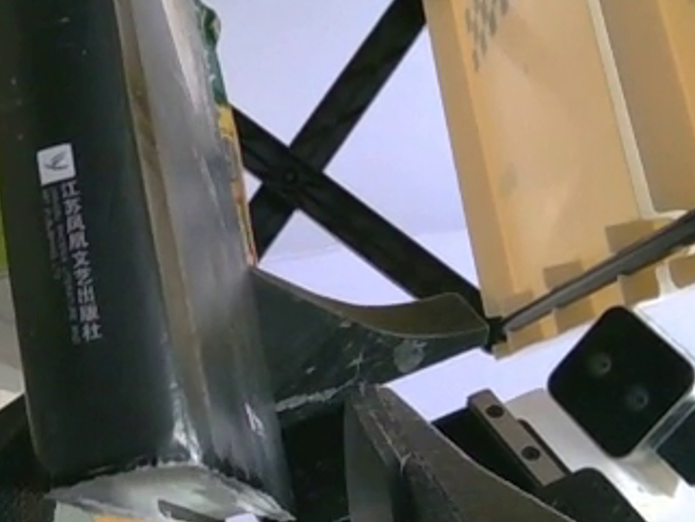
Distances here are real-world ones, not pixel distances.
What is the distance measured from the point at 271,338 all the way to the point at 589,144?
17.1 centimetres

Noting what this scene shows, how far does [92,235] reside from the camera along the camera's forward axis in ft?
0.308

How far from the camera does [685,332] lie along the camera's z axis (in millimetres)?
1114

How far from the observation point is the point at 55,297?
9.2cm

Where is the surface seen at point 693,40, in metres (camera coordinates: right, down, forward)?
(0.102, -0.065, 0.292)

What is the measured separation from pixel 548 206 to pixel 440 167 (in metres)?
0.597

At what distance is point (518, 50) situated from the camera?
0.457 m

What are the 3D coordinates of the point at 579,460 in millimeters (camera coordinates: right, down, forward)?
(74, 65, 313)

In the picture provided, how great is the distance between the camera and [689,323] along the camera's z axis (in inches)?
43.95

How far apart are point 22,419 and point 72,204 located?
40 millimetres

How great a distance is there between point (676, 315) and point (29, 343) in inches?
43.62

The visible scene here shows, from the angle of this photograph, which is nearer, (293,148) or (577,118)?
(577,118)

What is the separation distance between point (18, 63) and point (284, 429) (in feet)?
0.693

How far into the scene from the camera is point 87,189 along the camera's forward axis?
0.311 feet

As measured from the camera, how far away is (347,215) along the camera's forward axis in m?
0.542

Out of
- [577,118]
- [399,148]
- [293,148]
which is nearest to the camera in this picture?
[577,118]

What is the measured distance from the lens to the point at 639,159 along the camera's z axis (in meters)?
0.307

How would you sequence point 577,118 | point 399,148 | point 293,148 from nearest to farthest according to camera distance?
point 577,118 → point 293,148 → point 399,148

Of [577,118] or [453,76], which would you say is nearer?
[577,118]

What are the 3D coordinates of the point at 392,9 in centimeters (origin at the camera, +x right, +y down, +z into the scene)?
(2.6, -15.3, 58.2)

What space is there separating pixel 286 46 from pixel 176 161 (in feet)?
2.283

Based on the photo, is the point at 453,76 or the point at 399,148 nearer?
the point at 453,76

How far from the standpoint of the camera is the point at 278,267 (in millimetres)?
1167
